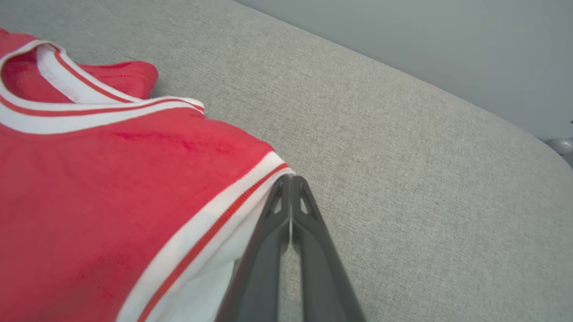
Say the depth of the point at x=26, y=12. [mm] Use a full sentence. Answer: The depth of the point at x=26, y=12 is 199mm.
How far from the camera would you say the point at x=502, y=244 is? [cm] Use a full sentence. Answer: The depth of the point at x=502, y=244 is 20.0cm.
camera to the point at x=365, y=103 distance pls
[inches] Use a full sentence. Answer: The point at x=365, y=103 has a depth from the camera of 8.8in.
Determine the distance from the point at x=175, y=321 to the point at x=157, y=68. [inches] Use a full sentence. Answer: The vector from the point at x=175, y=321 to the point at x=157, y=68 has a length of 7.4in.
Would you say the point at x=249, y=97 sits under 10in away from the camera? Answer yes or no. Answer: Yes
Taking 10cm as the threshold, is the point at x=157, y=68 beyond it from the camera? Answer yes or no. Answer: Yes
